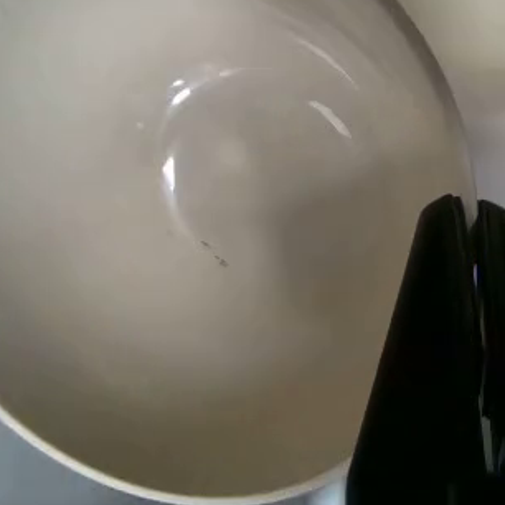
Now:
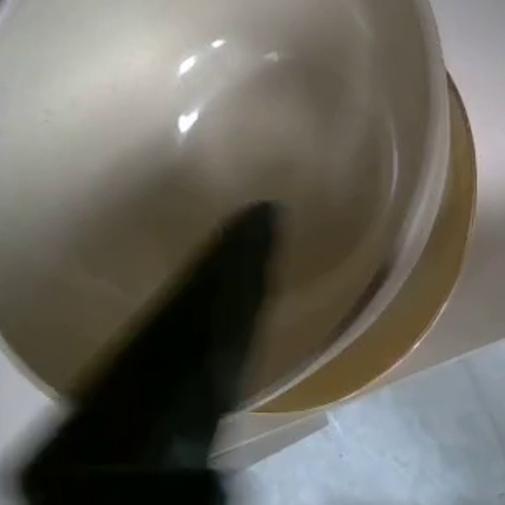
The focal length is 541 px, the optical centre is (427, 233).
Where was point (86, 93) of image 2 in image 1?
out of view
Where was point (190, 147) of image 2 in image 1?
out of view
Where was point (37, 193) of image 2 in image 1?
out of view
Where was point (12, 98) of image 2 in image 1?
out of view
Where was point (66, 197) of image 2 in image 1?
out of view
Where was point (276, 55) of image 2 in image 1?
out of view
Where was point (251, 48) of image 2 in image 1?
out of view
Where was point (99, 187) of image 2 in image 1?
out of view
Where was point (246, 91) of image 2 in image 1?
out of view
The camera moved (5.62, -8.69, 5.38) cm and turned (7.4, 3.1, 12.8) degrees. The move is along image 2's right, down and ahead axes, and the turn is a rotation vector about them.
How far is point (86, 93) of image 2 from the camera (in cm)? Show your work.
Match in image 1: out of view, so can't triangulate
Depth by eye ~ 16.2 cm
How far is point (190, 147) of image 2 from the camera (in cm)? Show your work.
Match in image 1: out of view, so can't triangulate
Depth by eye ~ 17.9 cm
